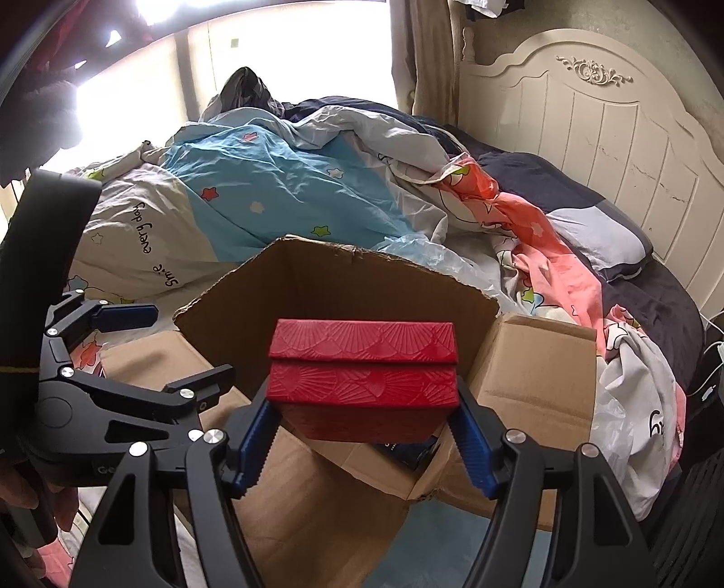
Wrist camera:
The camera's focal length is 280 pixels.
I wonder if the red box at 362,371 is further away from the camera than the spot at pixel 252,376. No.
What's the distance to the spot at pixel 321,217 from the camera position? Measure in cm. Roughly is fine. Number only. 49
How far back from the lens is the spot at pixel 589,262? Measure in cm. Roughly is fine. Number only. 48
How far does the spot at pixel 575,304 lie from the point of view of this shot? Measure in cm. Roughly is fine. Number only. 33
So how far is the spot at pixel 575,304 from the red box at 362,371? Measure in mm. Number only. 403
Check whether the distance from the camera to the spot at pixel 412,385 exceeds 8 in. No.
